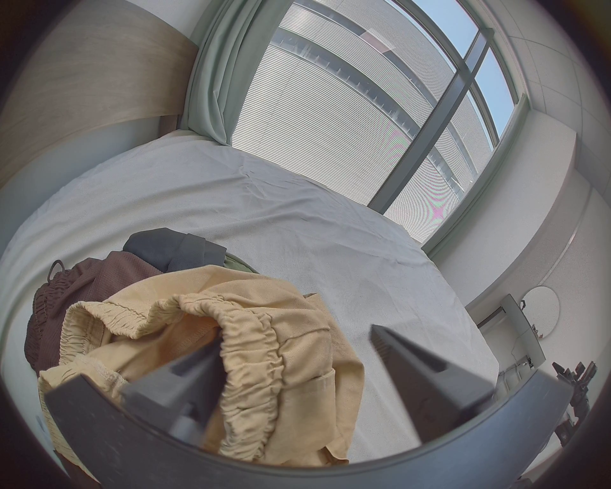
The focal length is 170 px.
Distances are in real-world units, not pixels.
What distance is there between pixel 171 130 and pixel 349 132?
3.635 ft

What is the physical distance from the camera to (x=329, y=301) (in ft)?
1.065

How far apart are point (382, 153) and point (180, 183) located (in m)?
1.369

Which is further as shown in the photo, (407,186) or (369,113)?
(407,186)

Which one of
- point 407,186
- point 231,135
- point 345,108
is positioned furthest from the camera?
point 407,186

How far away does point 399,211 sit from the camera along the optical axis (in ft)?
4.705

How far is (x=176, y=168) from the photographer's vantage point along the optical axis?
38.8 cm

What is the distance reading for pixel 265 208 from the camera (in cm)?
46.5

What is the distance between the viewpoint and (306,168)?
1109 millimetres

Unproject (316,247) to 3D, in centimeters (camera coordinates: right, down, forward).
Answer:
(3.2, 0.7, 44.9)

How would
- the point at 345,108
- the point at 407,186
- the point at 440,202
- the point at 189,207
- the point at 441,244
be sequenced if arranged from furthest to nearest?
the point at 441,244 > the point at 440,202 > the point at 407,186 > the point at 345,108 > the point at 189,207

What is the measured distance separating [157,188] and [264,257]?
1.016ft

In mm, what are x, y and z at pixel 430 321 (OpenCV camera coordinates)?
(435, 264, 453)

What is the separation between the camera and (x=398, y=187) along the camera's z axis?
123.6cm

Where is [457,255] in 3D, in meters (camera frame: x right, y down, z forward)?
(1.768, 0.116, 1.486)

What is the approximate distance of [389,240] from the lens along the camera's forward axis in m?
0.878

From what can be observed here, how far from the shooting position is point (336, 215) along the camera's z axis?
739 millimetres

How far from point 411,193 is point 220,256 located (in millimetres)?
1626

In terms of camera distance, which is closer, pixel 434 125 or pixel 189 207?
pixel 189 207

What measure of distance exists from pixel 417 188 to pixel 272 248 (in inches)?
61.09

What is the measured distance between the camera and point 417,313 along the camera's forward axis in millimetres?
451

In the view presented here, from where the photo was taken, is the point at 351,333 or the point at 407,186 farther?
the point at 407,186

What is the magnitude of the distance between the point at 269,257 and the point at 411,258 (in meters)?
0.890
